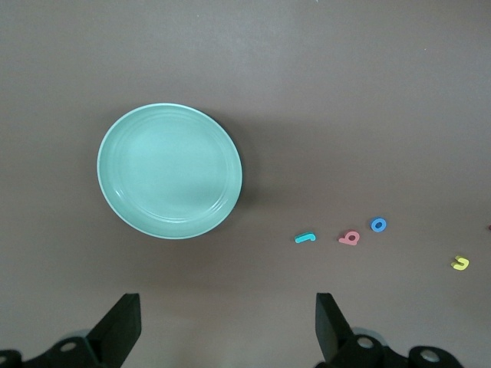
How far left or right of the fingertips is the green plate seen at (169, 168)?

Laterally, the green plate seen at (169, 168) lies away from the gripper tips by 10.3cm to the left.

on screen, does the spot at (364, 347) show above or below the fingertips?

In the shot, the spot at (364, 347) is below the fingertips.

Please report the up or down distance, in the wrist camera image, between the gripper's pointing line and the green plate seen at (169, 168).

On the wrist cam picture, the green plate seen at (169, 168) is away from where the fingers aim, vertically, by 6.6cm up.

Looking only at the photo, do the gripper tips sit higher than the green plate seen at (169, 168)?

No.

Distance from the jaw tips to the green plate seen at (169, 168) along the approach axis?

For the fingertips to be even with the green plate seen at (169, 168), the arm must advance 27.2cm.

